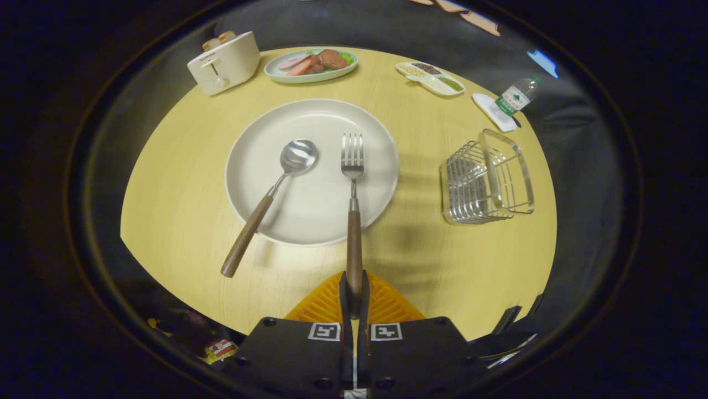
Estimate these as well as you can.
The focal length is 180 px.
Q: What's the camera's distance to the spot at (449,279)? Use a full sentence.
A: From the lens, the spot at (449,279) is about 209 mm away.
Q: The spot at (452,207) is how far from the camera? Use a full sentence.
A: From the look of it, the spot at (452,207) is 201 mm from the camera.
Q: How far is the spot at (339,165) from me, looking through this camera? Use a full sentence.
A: The camera is separated from the spot at (339,165) by 226 mm.
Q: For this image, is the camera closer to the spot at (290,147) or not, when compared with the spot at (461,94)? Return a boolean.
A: True
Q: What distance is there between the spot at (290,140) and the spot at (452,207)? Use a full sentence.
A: The distance from the spot at (290,140) to the spot at (452,207) is 237 mm.
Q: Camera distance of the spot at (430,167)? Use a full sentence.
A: The spot at (430,167) has a depth from the camera of 246 mm.
